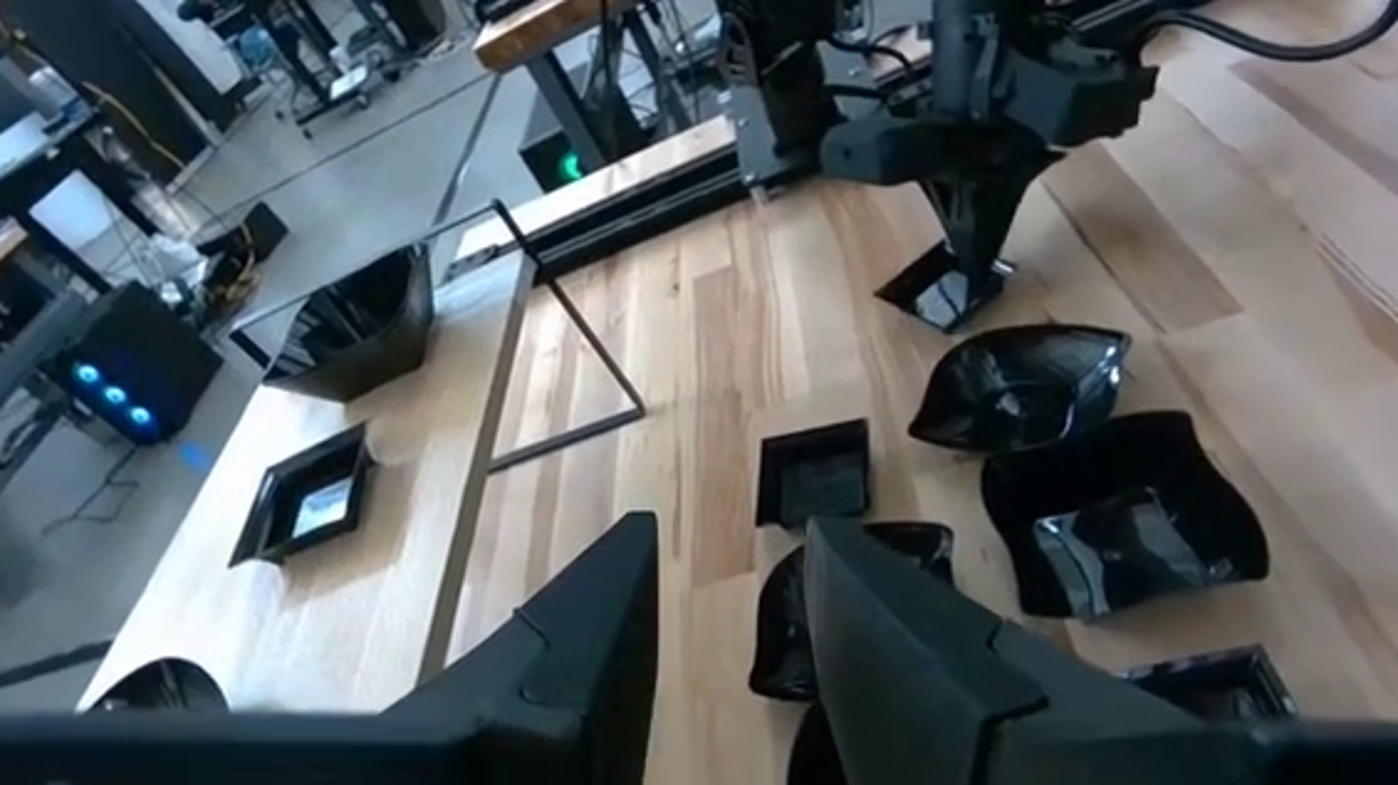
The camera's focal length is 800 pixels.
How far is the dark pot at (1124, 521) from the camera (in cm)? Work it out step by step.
True span ~ 8.0 cm
Edge pixels: (1102, 424), (1143, 600)
Apparent span = sqrt((1143 - 1102)**2 + (600 - 424)**2) = 181 px
Distance from the camera = focal length * true span / apparent span = 800 * 8.0 / 181 = 35.4 cm
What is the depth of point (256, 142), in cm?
530.5
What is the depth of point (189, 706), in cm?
29.1
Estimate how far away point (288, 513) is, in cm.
36.9
